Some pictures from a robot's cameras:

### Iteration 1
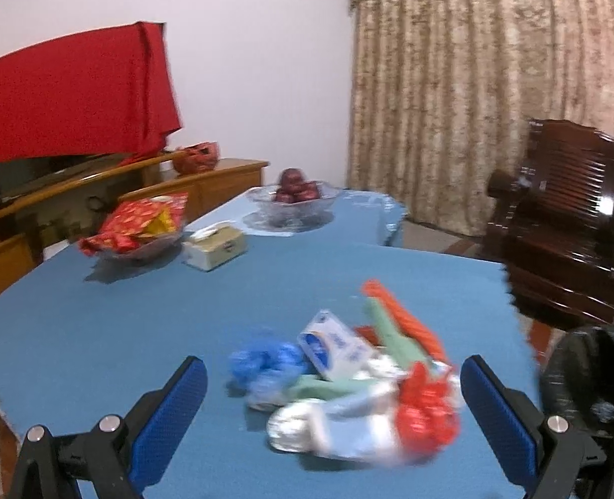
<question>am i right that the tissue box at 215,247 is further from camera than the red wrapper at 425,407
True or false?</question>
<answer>True</answer>
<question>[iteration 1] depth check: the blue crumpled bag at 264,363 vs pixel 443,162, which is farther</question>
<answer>Pixel 443,162</answer>

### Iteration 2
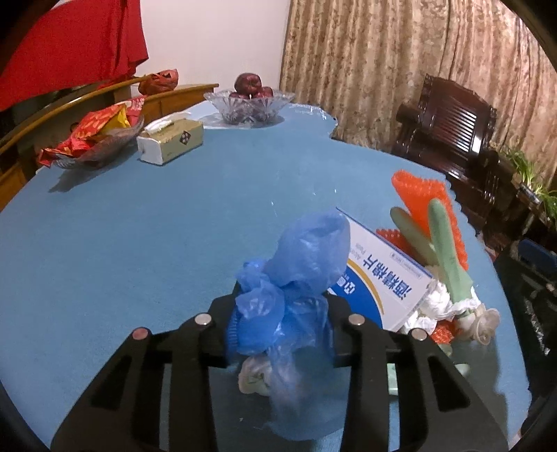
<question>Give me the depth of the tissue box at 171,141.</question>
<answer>13.1 in</answer>
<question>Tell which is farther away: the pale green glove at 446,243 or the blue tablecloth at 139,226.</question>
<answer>The blue tablecloth</answer>
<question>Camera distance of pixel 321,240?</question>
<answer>3.2 in</answer>
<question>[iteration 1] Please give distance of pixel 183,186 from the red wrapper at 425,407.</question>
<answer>55.6 in</answer>

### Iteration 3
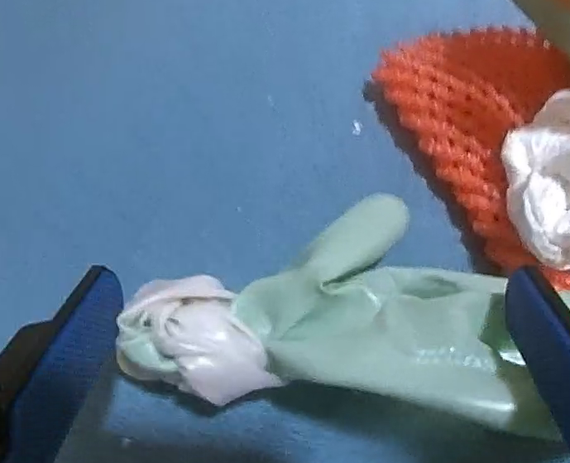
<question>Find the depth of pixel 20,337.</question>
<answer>3.4 in</answer>
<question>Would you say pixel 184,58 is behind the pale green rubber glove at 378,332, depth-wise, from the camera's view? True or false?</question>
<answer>True</answer>
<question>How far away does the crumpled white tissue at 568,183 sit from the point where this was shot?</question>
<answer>5.1 in</answer>

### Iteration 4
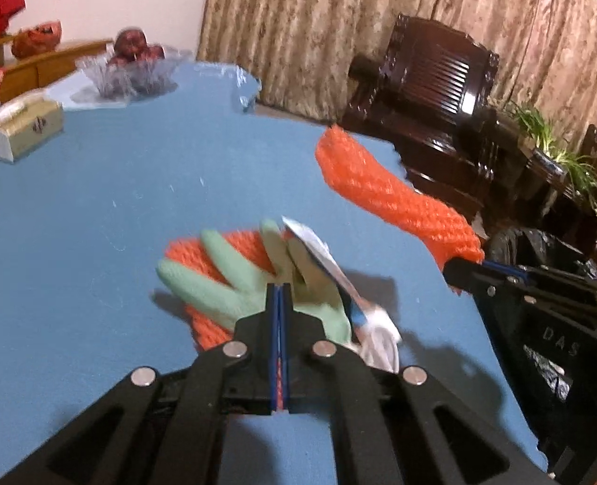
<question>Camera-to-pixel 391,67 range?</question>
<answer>58.4 in</answer>
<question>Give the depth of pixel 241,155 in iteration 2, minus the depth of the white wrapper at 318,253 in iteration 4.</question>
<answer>5.8 in</answer>
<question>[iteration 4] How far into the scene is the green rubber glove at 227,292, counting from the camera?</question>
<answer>6.8 in</answer>
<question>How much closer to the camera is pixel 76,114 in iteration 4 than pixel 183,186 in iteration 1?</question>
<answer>39.4 in</answer>
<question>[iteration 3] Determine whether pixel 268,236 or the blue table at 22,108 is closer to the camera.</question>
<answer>Pixel 268,236</answer>
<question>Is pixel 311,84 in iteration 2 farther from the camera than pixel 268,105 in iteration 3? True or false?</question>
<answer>True</answer>
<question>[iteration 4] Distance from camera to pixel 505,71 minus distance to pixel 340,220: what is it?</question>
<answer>39.6 in</answer>
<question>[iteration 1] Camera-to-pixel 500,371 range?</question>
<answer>12.8 in</answer>
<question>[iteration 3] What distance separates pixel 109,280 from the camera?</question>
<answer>4.5 in</answer>
